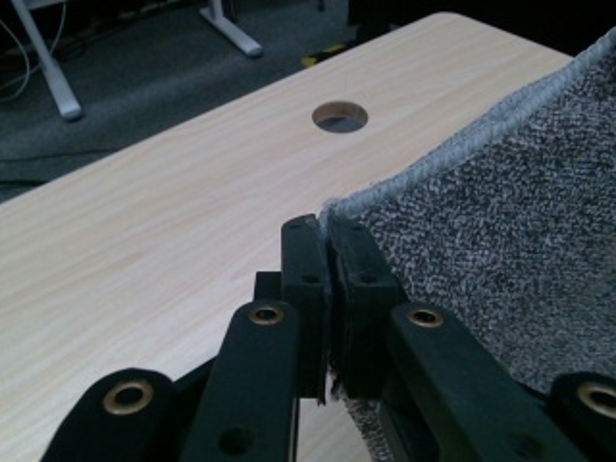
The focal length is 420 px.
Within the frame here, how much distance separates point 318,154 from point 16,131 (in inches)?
60.94

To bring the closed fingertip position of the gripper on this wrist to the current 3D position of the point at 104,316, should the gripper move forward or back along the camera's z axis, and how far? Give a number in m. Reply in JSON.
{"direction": "forward", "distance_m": 0.136}

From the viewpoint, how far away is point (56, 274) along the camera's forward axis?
0.270 meters

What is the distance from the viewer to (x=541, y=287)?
13.7cm

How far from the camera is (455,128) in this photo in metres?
0.370

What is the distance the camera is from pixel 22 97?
62.57 inches

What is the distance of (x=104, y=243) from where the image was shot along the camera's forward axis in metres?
0.287

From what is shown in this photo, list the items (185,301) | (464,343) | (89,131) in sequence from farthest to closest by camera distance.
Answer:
(89,131)
(185,301)
(464,343)

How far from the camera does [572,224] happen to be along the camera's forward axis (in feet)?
0.421

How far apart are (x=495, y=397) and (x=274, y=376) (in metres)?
0.030

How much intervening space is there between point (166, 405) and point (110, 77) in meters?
1.920

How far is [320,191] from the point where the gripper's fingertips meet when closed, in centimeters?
21.0

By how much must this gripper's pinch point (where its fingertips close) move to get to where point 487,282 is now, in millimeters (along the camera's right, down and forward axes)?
(47, 7, 7)

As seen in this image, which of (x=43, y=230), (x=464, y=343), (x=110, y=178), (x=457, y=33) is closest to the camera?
(x=464, y=343)

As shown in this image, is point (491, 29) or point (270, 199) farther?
point (491, 29)

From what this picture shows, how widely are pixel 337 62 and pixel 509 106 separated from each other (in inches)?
13.98

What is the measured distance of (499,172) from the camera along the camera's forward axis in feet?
0.367

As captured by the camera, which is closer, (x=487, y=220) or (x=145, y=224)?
(x=487, y=220)

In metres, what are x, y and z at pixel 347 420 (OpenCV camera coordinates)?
(0.020, 0.096, 0.212)

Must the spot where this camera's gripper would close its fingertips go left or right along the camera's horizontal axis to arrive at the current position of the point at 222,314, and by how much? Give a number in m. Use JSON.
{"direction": "left", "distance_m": 0.056}

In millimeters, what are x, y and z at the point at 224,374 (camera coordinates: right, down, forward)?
(-12, 21, 60)

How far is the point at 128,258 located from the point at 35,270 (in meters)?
0.063

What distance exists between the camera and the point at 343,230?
0.317ft

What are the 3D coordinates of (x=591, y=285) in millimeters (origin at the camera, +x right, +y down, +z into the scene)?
(101, 20, 153)

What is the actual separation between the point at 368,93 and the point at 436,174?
32.7 cm

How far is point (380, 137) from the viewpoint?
1.191 ft
